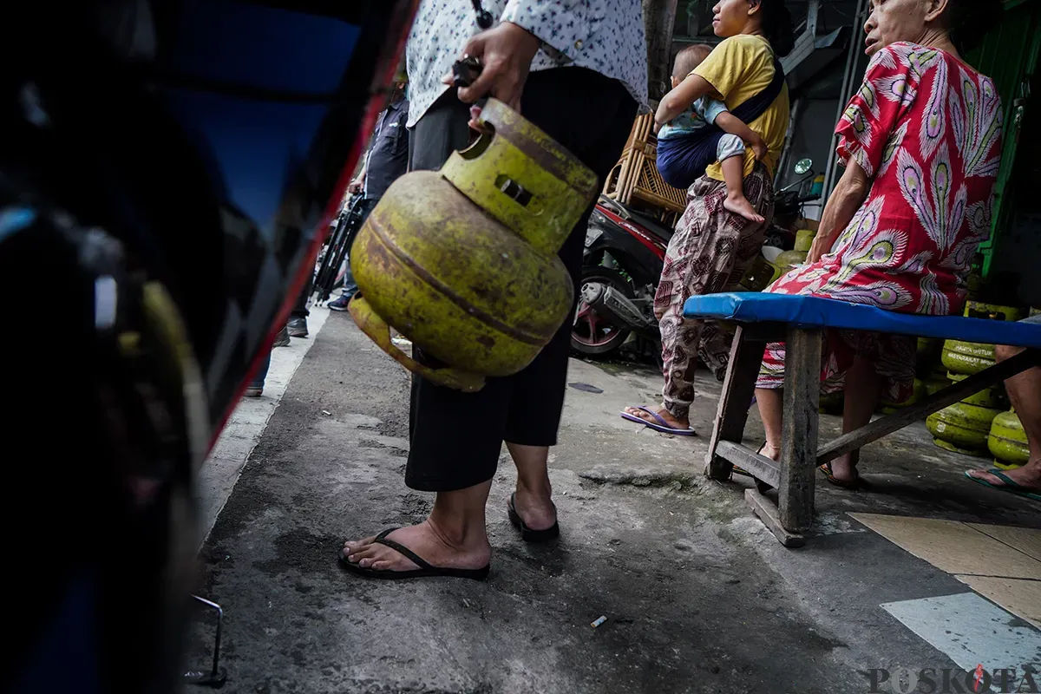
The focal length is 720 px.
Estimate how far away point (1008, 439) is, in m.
3.223
